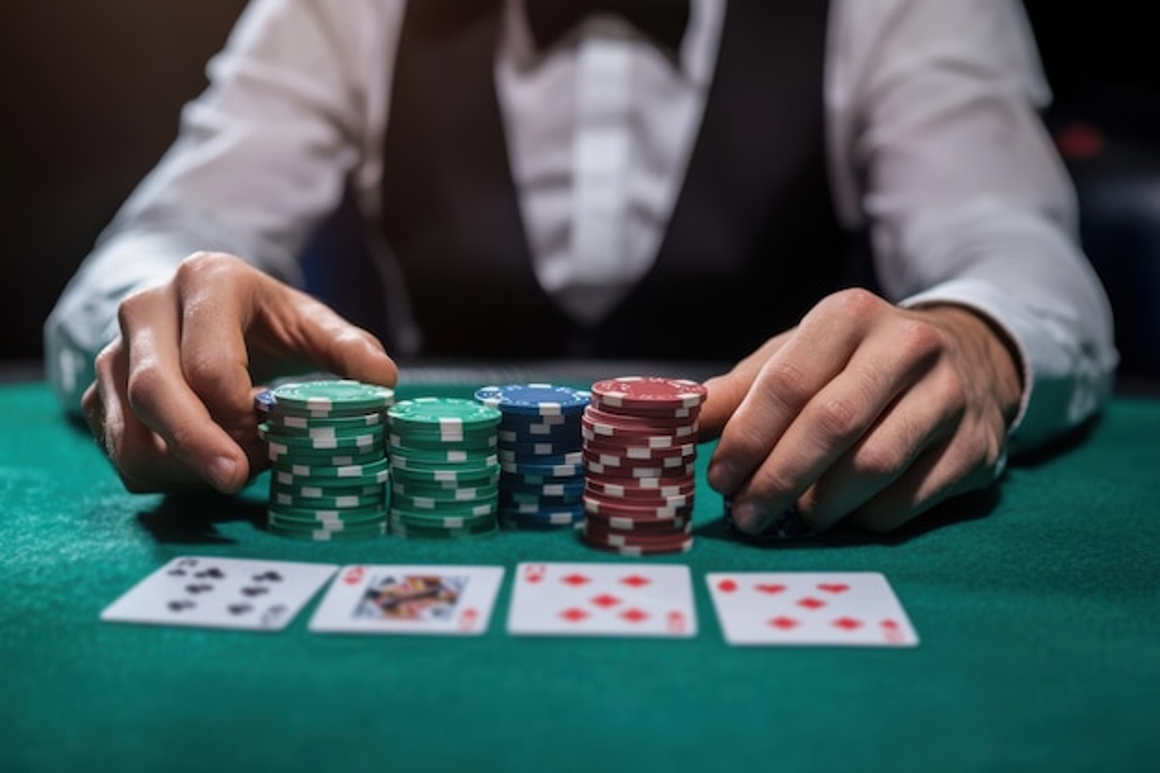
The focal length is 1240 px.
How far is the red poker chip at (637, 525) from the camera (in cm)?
40.5
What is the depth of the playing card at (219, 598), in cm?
34.9
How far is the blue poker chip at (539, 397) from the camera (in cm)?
44.9
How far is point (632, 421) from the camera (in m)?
0.412
